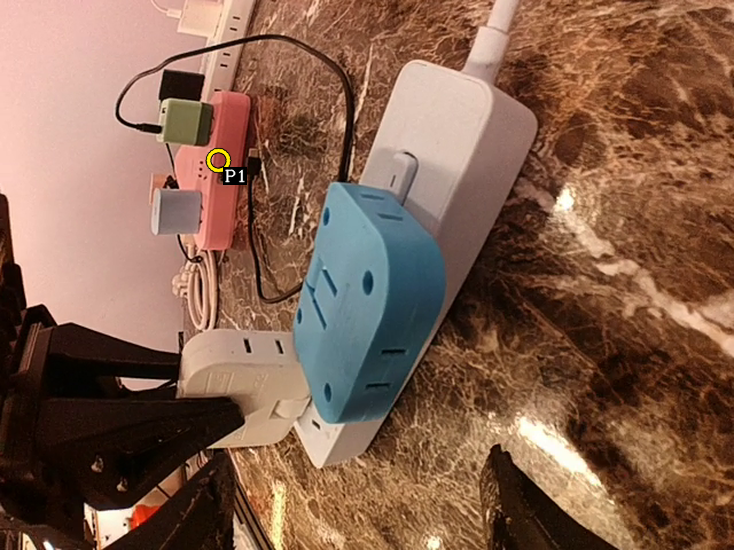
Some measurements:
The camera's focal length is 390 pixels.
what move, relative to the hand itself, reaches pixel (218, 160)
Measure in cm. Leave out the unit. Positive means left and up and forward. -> [12.5, 3.9, 27.7]
